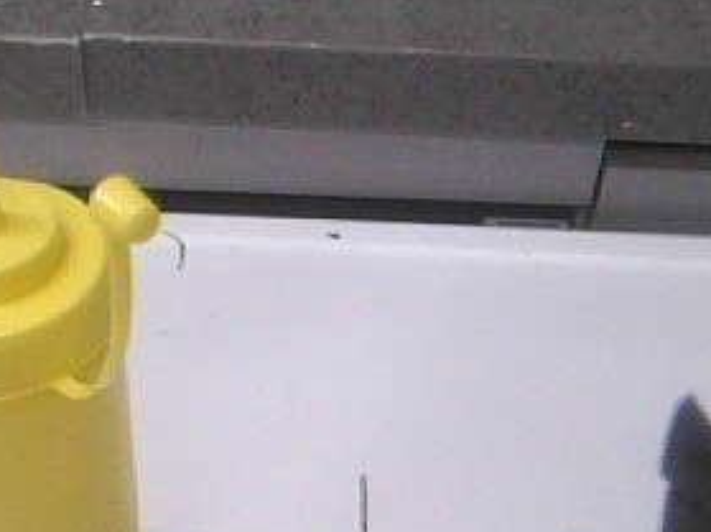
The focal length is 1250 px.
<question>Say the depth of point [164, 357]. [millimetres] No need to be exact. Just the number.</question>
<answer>498</answer>
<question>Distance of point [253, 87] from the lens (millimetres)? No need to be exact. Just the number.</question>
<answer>516</answer>
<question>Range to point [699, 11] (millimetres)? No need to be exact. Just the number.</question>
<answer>546</answer>
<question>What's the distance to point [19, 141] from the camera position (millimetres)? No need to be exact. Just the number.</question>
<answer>540</answer>
